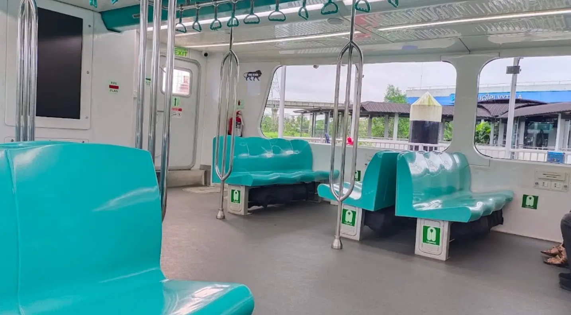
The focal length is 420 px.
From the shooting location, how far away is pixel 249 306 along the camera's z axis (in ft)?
5.08

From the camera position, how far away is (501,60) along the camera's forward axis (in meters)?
5.25

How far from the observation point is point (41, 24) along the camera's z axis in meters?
4.15

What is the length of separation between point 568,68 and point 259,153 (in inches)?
149

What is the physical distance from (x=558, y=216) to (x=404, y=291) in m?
2.95

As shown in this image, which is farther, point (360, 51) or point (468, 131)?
point (468, 131)

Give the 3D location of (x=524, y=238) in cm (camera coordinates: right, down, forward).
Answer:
(270, 92, 480)

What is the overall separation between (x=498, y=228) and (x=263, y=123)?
3861 mm

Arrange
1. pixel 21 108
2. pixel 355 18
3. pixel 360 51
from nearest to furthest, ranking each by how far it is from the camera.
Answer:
pixel 21 108 < pixel 360 51 < pixel 355 18

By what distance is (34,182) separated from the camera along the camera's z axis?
4.36 ft

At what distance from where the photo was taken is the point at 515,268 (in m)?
3.59

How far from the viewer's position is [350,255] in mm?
3650

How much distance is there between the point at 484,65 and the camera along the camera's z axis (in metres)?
5.31

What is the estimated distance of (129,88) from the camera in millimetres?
5062

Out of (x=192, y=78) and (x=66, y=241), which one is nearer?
(x=66, y=241)

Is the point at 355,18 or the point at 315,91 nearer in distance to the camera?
the point at 355,18

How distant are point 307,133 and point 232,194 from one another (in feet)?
8.03

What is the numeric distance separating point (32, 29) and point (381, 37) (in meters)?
3.91

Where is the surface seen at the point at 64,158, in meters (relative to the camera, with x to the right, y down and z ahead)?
(-0.74, 0.00, 1.43)

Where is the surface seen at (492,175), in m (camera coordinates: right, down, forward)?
(2.52, 0.22, 5.18)

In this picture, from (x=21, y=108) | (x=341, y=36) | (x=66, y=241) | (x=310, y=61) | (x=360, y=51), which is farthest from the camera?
(x=310, y=61)

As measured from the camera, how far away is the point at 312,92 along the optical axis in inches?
274

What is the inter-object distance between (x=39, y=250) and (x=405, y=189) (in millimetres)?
3141
